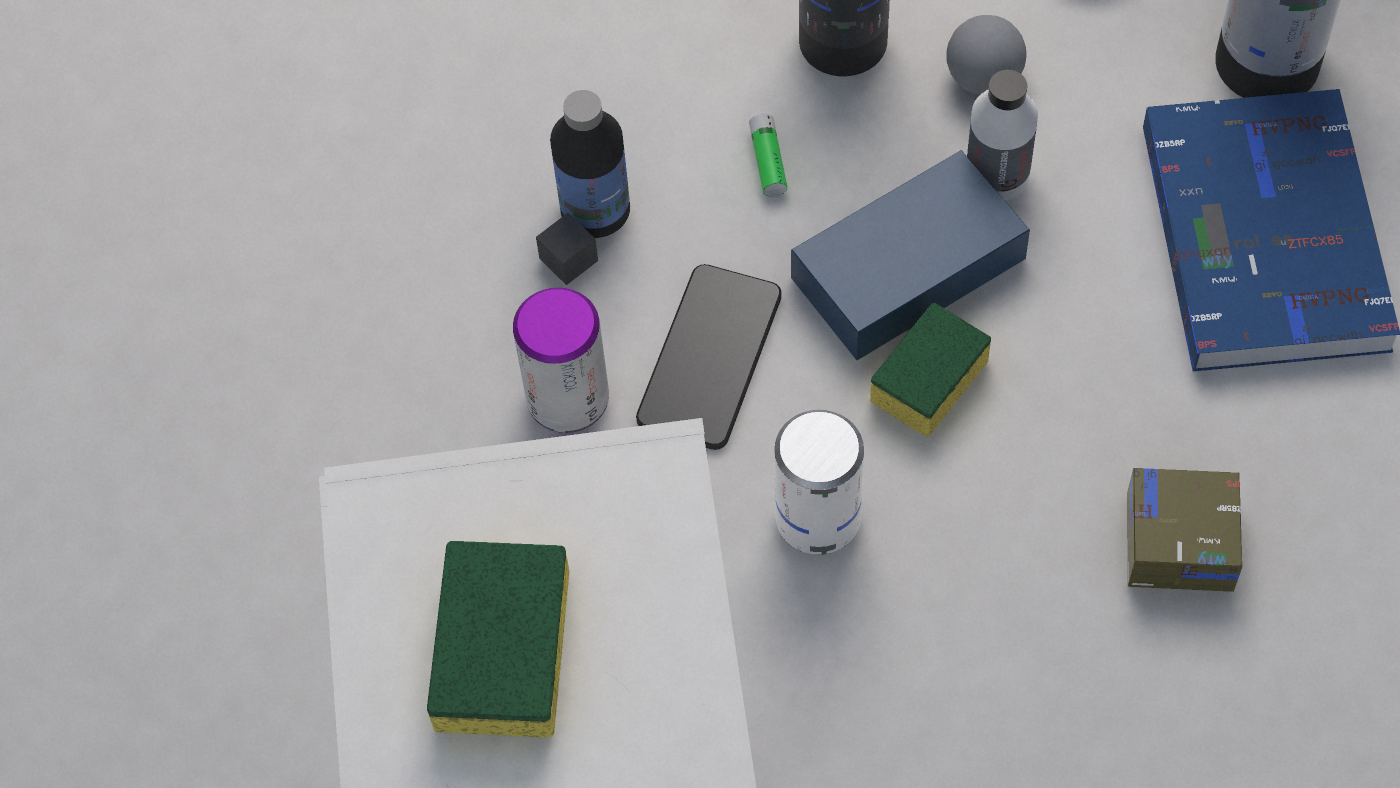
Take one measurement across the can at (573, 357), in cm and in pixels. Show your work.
True size ≈ 6.4 cm
Edges: (520, 368), (603, 352)
Size in the image = √((603 - 520)² + (368 - 352)²) = 85 px
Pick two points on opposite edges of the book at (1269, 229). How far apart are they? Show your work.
True size ≈ 16.8 cm
Edges: (1168, 250), (1369, 209)
Size in the image = √((1369 - 1168)² + (250 - 209)²) = 205 px
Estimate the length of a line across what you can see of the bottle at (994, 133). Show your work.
True size ≈ 5.2 cm
Edges: (970, 130), (1034, 138)
Size in the image = √((1034 - 970)² + (138 - 130)²) = 64 px
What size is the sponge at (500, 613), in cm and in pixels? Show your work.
True size ≈ 10.7 cm
Edges: (489, 734), (507, 543)
Size in the image = √((507 - 489)² + (734 - 543)²) = 192 px
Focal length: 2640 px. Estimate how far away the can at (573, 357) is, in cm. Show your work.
Distance = focal length × true size / size in the image = 2640 × 6.4 / 85 = 198.8 cm
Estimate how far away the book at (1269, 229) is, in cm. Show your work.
Distance = focal length × true size / size in the image = 2640 × 16.8 / 205 = 216.4 cm
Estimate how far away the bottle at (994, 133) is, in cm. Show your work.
Distance = focal length × true size / size in the image = 2640 × 5.2 / 64 = 214.5 cm
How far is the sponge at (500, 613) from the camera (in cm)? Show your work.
Distance = focal length × true size / size in the image = 2640 × 10.7 / 192 = 147.1 cm
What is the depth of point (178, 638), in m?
2.017
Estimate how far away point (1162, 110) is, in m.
2.181
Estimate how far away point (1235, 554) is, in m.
1.970
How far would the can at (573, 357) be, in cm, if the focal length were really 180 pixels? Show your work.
Distance = focal length × true size / size in the image = 180 × 6.4 / 85 = 13.6 cm
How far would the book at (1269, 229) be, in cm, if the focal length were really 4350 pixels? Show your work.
Distance = focal length × true size / size in the image = 4350 × 16.8 / 205 = 356.5 cm
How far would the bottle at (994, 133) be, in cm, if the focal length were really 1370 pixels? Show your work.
Distance = focal length × true size / size in the image = 1370 × 5.2 / 64 = 111.3 cm
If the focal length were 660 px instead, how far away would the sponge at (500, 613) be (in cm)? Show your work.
Distance = focal length × true size / size in the image = 660 × 10.7 / 192 = 36.8 cm
